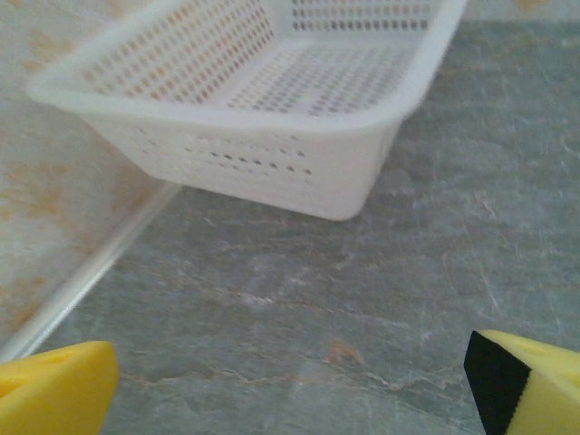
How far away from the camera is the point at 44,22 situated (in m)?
0.252

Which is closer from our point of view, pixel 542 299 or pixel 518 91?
pixel 542 299

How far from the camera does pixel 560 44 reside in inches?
13.73

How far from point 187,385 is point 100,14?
289mm

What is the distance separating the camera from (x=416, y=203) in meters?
0.245

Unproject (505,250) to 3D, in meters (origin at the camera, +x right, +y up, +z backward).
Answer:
(0.130, -0.019, -0.210)

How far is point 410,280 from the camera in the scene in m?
0.207

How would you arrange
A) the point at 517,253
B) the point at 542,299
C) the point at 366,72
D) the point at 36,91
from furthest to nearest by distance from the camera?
the point at 366,72 → the point at 36,91 → the point at 517,253 → the point at 542,299

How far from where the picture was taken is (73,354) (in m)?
0.082

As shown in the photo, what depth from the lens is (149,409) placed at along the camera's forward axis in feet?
0.599

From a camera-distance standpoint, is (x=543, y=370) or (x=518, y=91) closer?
(x=543, y=370)

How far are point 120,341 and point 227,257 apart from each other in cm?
8.1

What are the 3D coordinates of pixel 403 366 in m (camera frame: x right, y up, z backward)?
(0.059, -0.074, -0.176)

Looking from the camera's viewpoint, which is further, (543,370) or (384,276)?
(384,276)

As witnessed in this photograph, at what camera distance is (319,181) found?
0.641 ft

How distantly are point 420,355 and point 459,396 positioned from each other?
0.078ft

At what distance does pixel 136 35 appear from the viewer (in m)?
0.303

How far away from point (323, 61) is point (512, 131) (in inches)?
8.43

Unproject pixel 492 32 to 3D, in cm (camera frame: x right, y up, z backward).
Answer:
(22.8, 20.5, -38.9)

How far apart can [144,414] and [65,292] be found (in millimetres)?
129

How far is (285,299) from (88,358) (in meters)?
0.137

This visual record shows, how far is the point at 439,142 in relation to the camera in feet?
0.926

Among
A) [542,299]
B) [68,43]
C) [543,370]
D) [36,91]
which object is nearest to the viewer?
[543,370]
